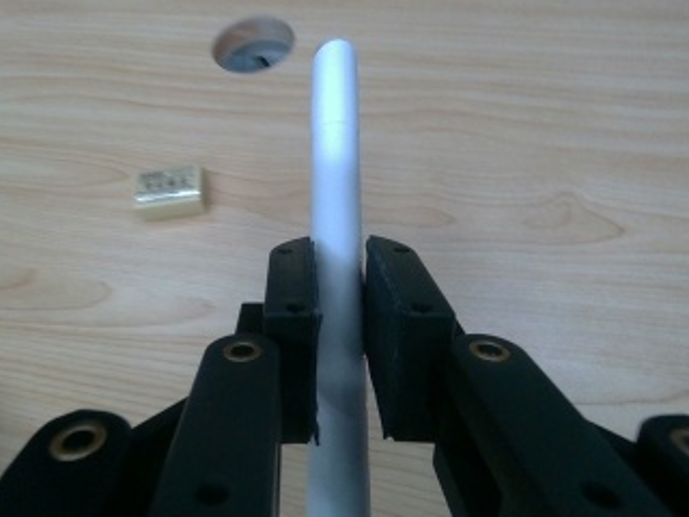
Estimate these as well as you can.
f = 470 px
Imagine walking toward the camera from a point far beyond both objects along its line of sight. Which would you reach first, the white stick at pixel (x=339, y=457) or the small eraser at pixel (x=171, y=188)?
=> the small eraser
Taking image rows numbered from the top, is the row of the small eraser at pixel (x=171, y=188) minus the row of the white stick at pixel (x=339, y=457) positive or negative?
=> negative
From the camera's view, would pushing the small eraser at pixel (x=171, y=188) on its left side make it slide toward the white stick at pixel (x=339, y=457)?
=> yes
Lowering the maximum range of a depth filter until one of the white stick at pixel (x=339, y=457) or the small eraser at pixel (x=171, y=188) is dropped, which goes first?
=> the small eraser
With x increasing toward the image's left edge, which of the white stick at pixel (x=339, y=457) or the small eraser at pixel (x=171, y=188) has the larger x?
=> the small eraser
